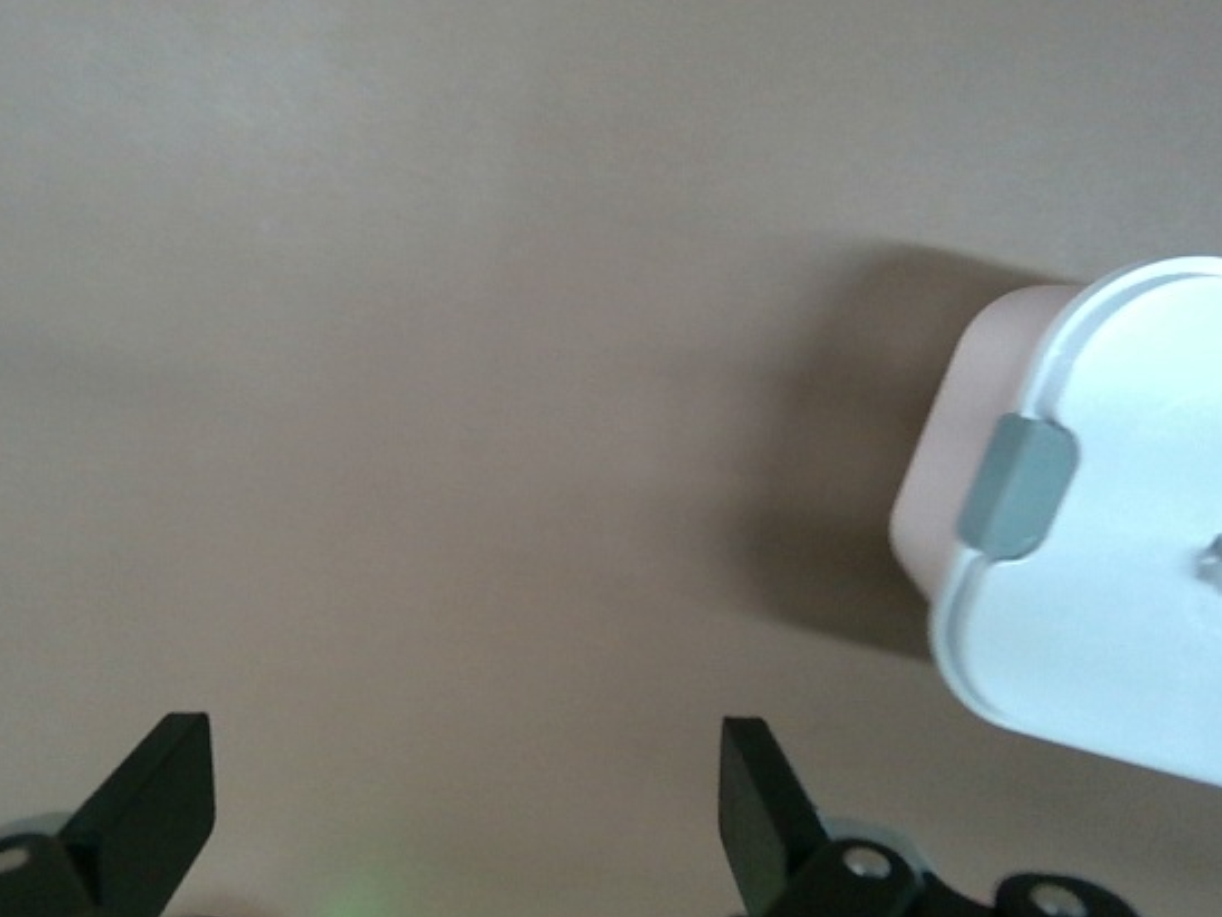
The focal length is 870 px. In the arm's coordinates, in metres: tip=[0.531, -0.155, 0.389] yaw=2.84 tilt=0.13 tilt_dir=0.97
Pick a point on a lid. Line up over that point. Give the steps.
Lid: pixel (1080, 610)
Spot straight below the gripper: (527, 403)
Gap right in the picture: about 0.263 m
Gap up in the picture: about -0.074 m
Picture right, in the arm's axes = (cos(yaw), sin(yaw)) = (cos(2.84), sin(2.84)) = (-0.955, 0.297)
Picture up, in the arm's axes = (-sin(yaw), cos(yaw)) = (-0.297, -0.955)
Move = gap right * picture right + gap up * picture up = 0.263 * (-0.955, 0.297) + (-0.074) * (-0.297, -0.955) = (-0.229, 0.149) m
New position = tip + move = (0.531, -0.155) + (-0.229, 0.149) = (0.302, -0.006) m
Distance to move = sqrt((-0.229)^2 + 0.149^2) = 0.273 m
Already lined up (within 0.02 m)? 0.273 >= 0.02, so no
